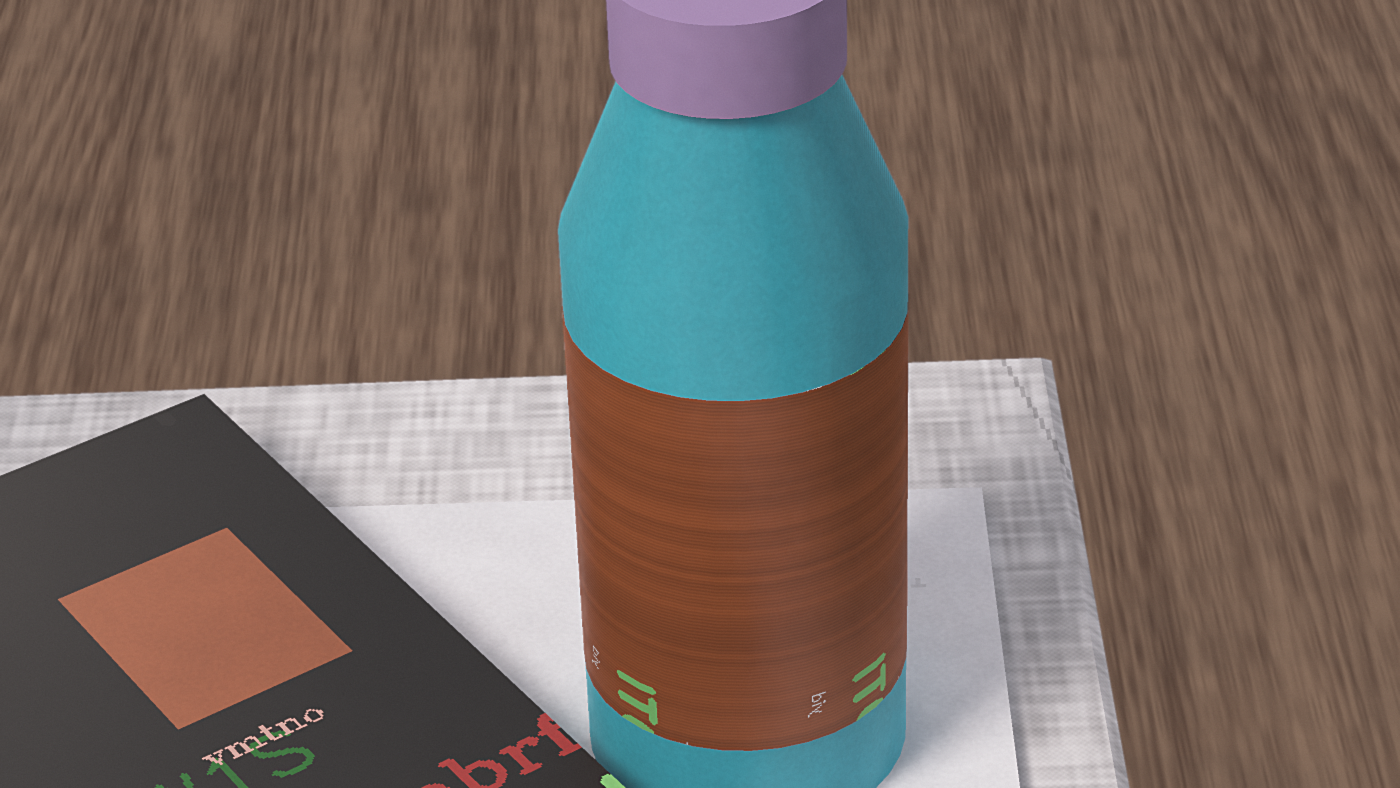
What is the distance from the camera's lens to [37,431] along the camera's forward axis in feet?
1.90

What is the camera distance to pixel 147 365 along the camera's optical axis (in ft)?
6.38

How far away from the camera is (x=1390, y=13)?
2.23 m

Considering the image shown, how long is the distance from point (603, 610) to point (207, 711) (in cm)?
6.0

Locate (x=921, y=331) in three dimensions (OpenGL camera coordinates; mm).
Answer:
(122, 35, -1949)

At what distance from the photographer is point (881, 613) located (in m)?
0.48

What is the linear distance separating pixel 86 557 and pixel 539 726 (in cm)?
8.0

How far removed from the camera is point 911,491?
21.78 inches

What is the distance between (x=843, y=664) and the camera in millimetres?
478

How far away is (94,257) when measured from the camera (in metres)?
2.04

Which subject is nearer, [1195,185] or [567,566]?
[567,566]

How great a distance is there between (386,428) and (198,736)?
0.10m

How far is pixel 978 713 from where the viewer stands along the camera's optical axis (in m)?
0.51

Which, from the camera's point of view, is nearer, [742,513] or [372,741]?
[742,513]

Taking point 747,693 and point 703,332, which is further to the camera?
point 747,693

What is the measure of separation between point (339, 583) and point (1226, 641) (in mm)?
1246

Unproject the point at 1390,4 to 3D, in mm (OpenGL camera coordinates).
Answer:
(437, 247, -2235)
